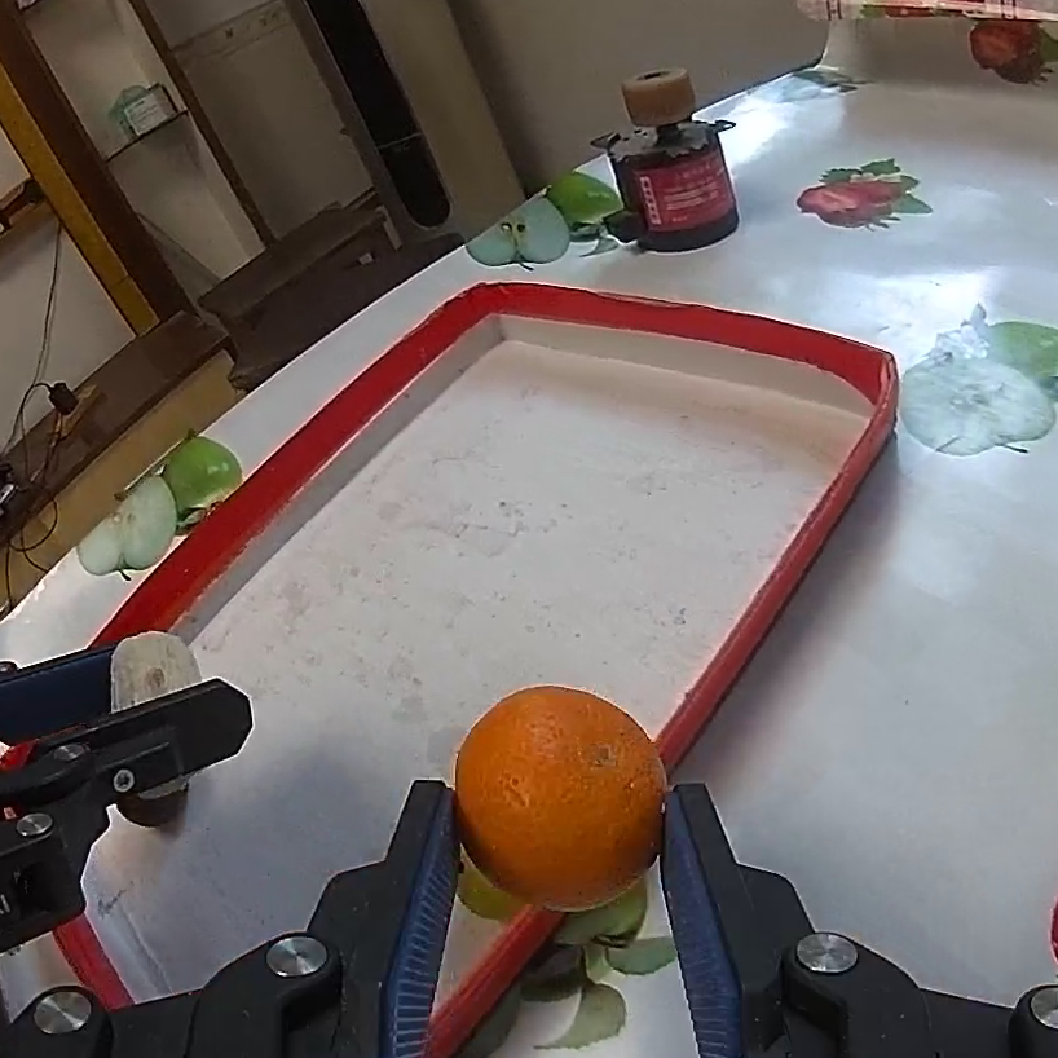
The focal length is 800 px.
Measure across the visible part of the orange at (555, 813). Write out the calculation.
Physical span ≈ 3.5 cm
Edges: (544, 911), (571, 688)
Span in pixels = √((571 - 544)² + (911 - 688)²) = 225 px
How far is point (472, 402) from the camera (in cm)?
33.6
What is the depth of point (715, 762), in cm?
20.1
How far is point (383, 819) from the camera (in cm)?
21.9
